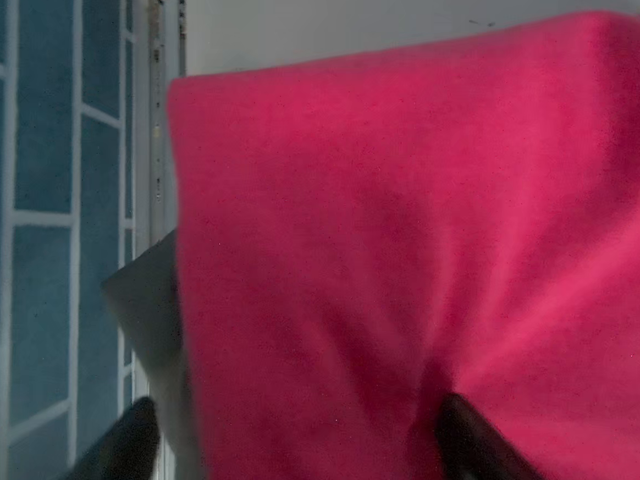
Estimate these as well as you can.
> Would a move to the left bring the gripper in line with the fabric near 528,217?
No
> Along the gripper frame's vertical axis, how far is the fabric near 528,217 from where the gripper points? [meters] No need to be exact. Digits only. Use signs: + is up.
0.04
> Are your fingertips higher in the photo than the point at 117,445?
Yes
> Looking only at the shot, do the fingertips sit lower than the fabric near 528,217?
Yes
